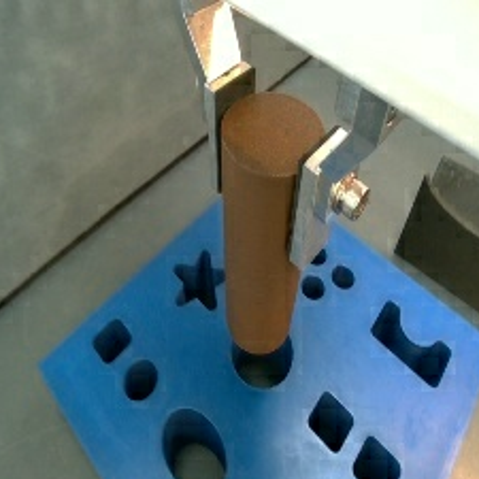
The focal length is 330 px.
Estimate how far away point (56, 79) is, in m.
0.330
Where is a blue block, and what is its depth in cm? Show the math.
Pixel: (360, 441)
Endpoints: (58, 348), (465, 428)
Span in pixels = sqrt((465 - 58)**2 + (428 - 348)**2) = 415 px
Physical span ~ 27.3 cm
Depth = focal length * physical span / span in pixels = 330 * 27.3 / 415 = 21.7 cm
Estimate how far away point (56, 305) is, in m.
0.308
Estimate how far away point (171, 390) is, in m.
0.218
